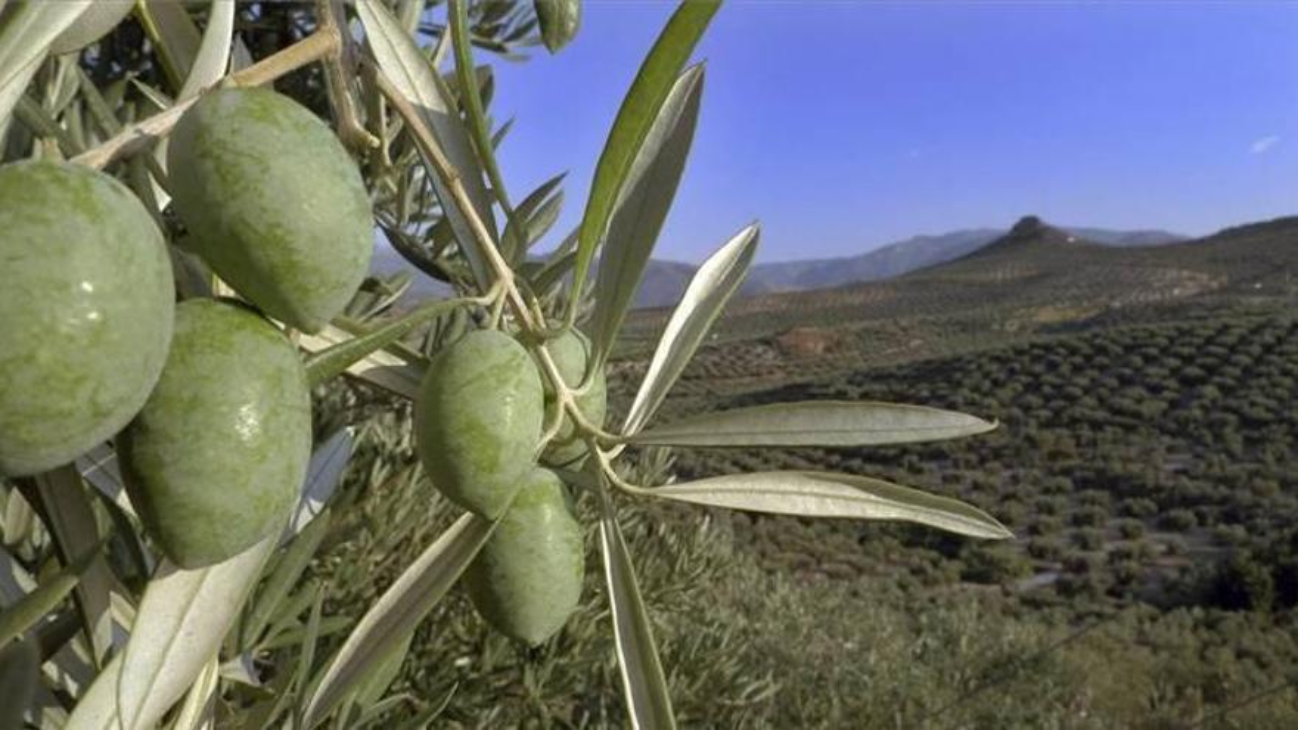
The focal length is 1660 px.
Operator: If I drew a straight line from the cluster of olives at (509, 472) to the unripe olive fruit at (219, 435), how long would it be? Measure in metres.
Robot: Close to 0.037 metres.
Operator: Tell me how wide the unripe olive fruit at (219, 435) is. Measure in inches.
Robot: Roughly 0.7 inches.
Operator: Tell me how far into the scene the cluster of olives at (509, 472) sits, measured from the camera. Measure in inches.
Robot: Its depth is about 7.4 inches.
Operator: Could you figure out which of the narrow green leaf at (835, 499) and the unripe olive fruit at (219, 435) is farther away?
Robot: The narrow green leaf, I'd say.
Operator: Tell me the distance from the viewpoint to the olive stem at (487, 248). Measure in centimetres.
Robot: Roughly 19.0 centimetres from the viewpoint.
